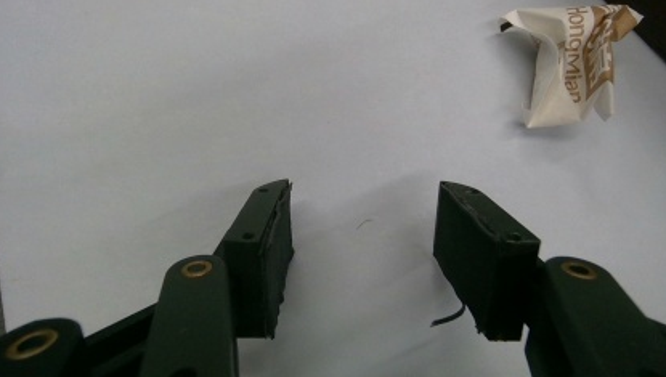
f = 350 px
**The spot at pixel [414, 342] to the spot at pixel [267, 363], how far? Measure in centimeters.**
around 4.4 centimeters

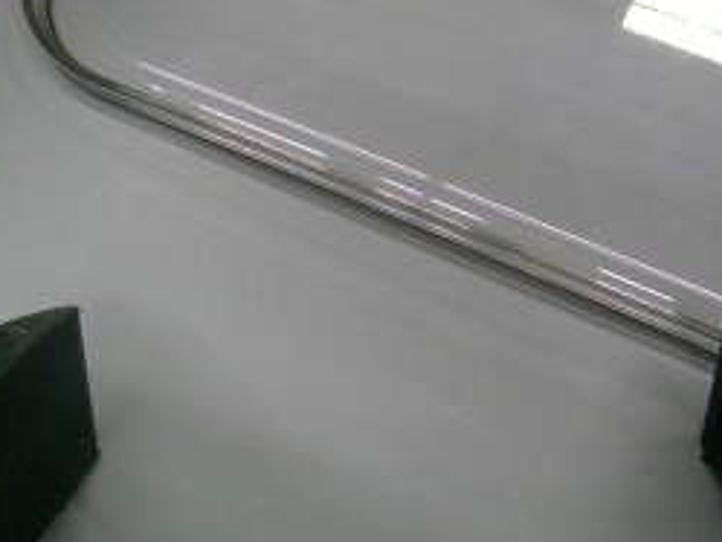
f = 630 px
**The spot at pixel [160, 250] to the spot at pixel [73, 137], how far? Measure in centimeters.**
around 4.4 centimeters

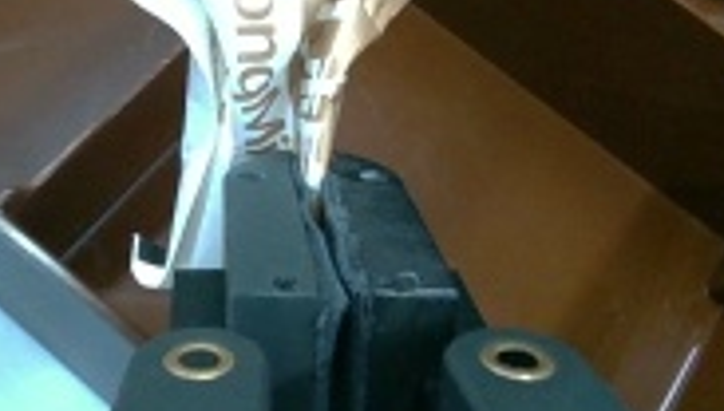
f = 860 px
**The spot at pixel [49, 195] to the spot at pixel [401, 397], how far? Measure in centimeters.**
around 8.3 centimeters

